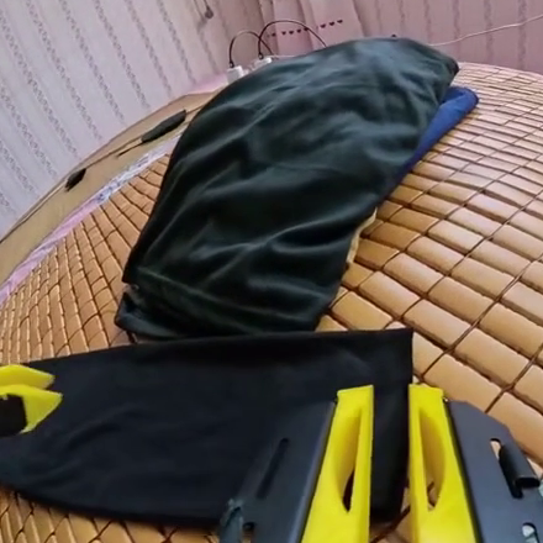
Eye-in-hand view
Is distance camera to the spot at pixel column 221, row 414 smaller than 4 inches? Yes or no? no
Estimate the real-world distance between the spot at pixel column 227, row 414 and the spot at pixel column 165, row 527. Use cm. approx. 9 centimetres
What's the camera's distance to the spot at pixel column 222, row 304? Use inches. approx. 10 inches
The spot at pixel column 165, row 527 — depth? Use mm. approx. 181 millimetres
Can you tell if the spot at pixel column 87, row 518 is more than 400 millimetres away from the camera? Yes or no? no
